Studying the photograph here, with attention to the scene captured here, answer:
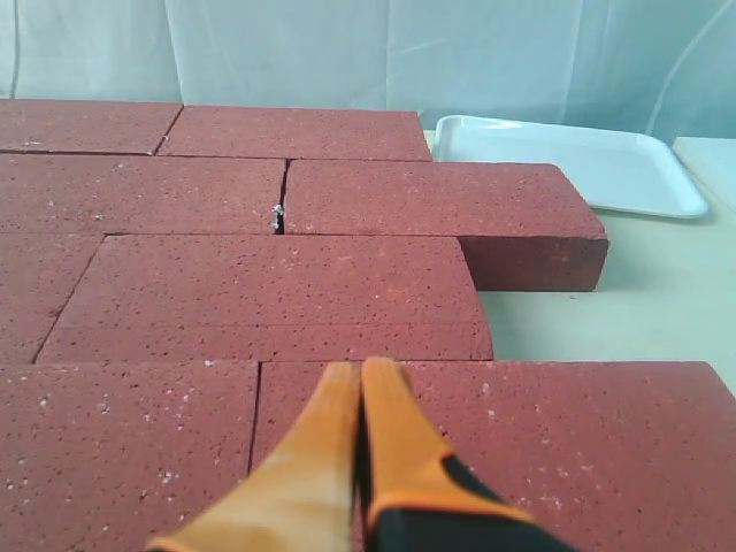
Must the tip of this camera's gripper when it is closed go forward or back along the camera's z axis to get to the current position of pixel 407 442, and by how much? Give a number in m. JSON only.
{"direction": "back", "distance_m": 0.036}

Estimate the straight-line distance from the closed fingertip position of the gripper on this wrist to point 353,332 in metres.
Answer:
0.19

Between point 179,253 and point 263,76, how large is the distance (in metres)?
0.37

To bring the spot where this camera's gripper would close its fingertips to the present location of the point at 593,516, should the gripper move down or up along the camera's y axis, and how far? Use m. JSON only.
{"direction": "down", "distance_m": 0.074}

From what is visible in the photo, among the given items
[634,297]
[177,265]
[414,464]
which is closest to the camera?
[414,464]

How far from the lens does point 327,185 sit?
0.45 m

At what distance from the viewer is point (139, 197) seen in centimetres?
42.2

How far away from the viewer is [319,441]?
8.4 centimetres

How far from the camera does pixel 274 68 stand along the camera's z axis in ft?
2.19

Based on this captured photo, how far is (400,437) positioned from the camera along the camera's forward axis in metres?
0.09

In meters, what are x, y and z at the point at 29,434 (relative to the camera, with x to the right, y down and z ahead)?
(-0.147, 0.079, 0.249)

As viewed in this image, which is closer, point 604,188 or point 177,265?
point 177,265

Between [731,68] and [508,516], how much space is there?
2.492 feet

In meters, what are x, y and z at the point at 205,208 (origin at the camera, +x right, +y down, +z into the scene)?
(-0.117, -0.032, 0.412)

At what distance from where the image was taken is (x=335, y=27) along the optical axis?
642 millimetres

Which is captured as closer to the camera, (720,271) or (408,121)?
(720,271)

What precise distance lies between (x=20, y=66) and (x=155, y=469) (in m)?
0.62

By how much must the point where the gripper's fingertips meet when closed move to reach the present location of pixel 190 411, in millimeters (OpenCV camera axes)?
(-80, 40, 140)

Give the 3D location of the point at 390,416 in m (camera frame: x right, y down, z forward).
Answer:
(0.004, 0.026, 0.092)

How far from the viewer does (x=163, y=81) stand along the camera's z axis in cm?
67.9

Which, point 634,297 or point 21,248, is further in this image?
point 634,297

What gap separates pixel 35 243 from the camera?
36.9cm

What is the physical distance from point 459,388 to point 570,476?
0.06m

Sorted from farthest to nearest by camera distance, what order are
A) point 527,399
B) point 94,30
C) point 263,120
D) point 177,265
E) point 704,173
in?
point 94,30
point 704,173
point 263,120
point 177,265
point 527,399

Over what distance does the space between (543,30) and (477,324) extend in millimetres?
453

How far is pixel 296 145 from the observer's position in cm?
50.8

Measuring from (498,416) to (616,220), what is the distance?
1.034 ft
